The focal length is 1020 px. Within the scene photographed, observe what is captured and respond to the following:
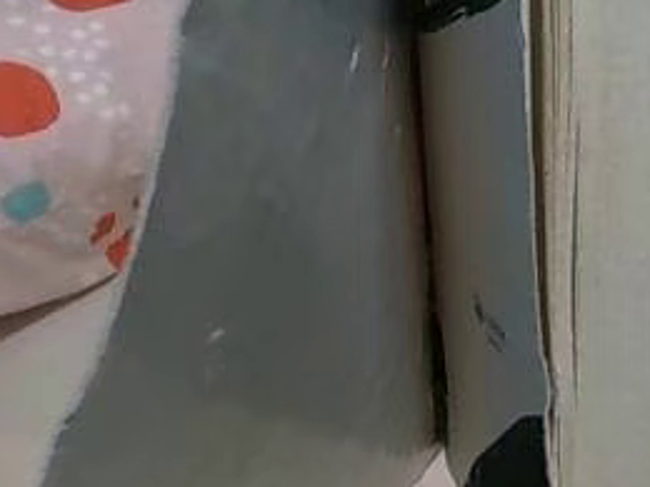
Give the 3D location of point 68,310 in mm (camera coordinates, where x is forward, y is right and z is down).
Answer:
(712, -166, 46)

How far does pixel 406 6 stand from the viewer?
5.34 inches

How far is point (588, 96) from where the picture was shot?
7.1 cm

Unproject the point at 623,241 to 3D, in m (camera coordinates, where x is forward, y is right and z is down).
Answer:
(0.071, 0.021, 0.000)

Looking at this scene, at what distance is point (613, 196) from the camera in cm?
7.1

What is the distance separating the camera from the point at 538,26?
7.2 centimetres

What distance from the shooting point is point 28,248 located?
0.67 metres

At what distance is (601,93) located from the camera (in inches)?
2.78

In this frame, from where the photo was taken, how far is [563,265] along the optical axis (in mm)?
72

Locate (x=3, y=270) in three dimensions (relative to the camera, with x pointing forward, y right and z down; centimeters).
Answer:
(66.4, -19.2, 1.8)

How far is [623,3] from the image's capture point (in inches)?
2.76

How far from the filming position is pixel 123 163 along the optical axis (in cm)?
69.6
